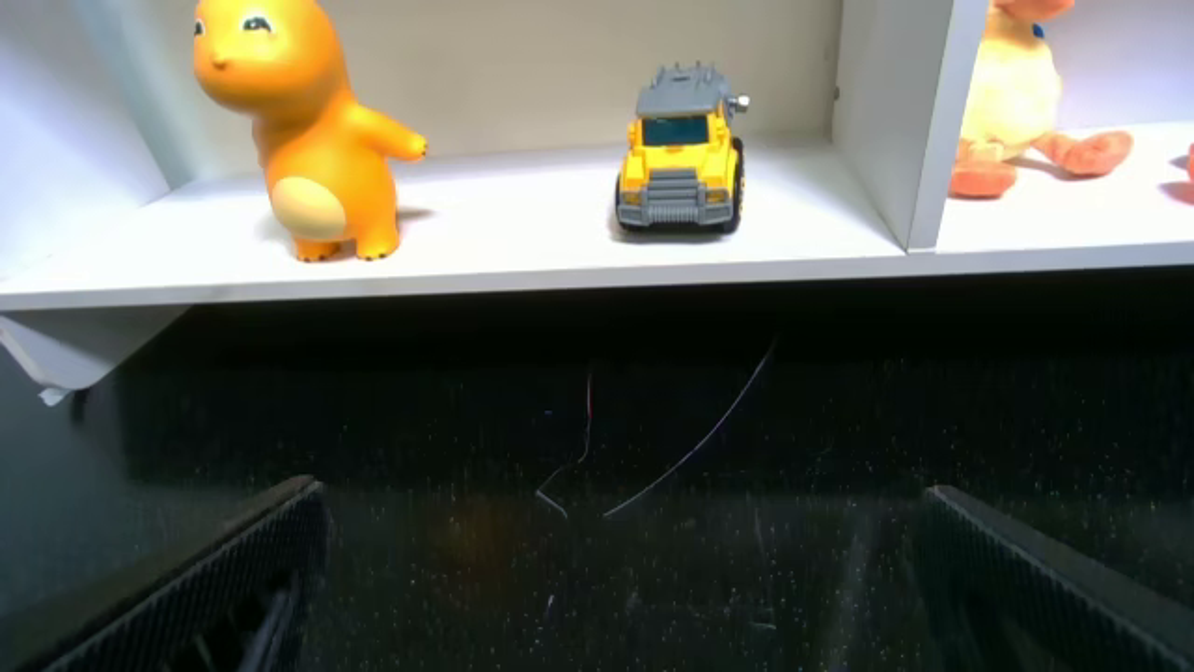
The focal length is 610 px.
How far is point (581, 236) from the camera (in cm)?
33.0
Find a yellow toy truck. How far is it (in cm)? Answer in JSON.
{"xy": [681, 167], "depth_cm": 28.4}
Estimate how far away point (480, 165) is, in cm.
45.3
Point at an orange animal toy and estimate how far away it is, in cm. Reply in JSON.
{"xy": [271, 71], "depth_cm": 27.3}
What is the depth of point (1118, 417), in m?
0.307
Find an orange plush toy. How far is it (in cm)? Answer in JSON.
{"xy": [1013, 101], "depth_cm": 30.7}
